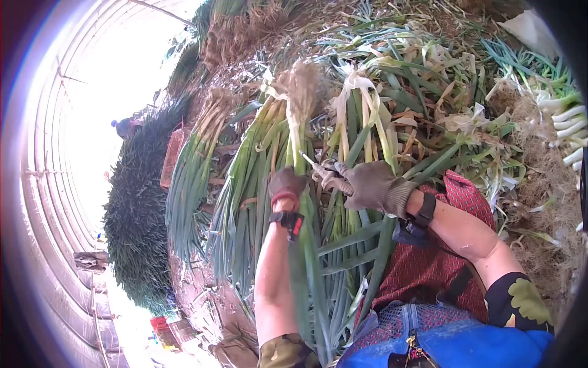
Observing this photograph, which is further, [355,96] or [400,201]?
[355,96]

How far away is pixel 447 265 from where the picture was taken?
29.9cm

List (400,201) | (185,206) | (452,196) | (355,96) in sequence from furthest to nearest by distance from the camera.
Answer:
(185,206)
(355,96)
(452,196)
(400,201)

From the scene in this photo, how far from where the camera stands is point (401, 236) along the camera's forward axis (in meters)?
0.284

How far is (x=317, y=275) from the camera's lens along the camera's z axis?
18.95 inches

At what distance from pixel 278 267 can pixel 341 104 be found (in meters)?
0.529

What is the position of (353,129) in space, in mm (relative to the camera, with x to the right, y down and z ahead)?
(150, -198, 592)

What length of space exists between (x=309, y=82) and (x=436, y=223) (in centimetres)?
64.5

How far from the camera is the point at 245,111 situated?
82.9 cm

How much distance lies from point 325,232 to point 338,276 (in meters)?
0.144

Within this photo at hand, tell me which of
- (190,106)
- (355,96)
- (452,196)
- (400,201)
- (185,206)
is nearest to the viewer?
(400,201)

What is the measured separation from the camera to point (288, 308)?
288 mm

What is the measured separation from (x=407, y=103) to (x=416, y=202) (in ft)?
1.375

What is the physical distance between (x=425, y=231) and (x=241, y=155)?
0.600 metres

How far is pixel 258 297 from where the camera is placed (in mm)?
292

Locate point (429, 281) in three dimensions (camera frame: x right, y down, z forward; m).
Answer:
(0.263, 0.199, 0.308)

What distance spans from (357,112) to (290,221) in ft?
1.447

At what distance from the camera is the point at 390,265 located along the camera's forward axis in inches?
15.38

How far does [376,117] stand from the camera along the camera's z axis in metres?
0.533

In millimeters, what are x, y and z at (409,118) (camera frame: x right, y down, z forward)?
(329, -227, 516)

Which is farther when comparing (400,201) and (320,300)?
(320,300)

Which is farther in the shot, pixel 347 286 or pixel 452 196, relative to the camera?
pixel 347 286

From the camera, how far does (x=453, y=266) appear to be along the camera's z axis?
0.280m
